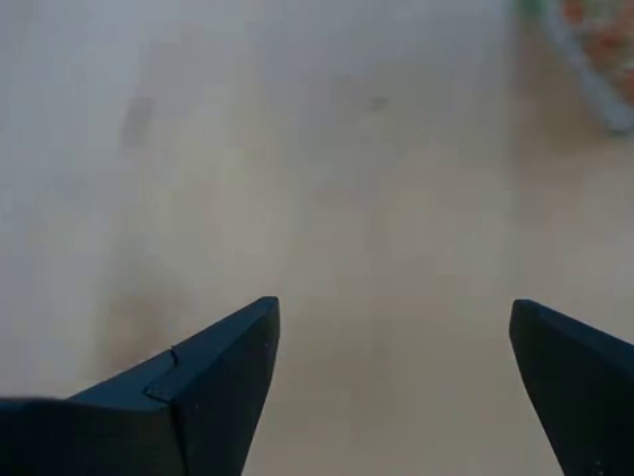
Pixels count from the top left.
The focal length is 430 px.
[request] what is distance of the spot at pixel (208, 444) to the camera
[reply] 7.0 centimeters
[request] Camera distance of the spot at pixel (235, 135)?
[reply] 16.2 centimeters
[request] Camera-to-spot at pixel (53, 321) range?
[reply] 15.7 centimeters
